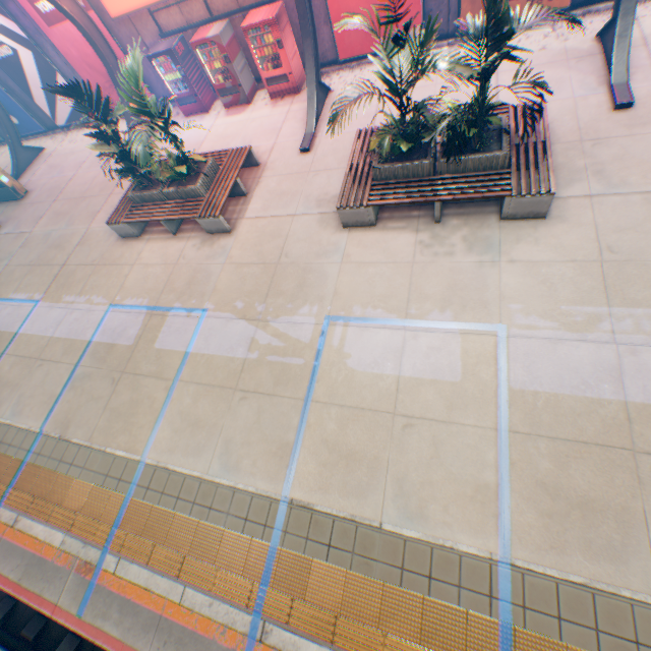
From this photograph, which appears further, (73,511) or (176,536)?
(73,511)

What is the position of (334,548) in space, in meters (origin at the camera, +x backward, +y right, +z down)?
(-4.58, 0.12, 3.14)

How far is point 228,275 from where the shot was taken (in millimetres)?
7766

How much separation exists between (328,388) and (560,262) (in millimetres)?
4519

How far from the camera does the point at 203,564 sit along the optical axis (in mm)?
4957

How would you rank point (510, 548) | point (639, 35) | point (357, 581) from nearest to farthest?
point (510, 548) < point (357, 581) < point (639, 35)

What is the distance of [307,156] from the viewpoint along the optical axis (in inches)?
358

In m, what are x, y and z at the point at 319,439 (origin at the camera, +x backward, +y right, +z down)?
(-5.32, -0.09, 1.87)

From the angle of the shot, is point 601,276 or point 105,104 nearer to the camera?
point 601,276

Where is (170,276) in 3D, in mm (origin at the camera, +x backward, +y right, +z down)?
(-8367, -3987, -1268)

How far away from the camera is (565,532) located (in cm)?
395

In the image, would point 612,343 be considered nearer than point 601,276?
Yes

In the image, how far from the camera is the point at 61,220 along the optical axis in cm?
1155

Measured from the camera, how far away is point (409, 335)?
5.72 m

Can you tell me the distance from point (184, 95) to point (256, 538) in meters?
13.9

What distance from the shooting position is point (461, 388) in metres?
5.07

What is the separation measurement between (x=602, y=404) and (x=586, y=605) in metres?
2.37

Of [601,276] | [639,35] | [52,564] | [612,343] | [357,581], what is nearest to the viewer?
[357,581]

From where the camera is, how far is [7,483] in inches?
267

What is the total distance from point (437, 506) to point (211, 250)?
7401 mm

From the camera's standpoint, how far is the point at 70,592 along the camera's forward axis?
5371 mm

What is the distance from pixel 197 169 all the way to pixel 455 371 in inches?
325

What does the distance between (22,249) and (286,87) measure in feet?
34.9
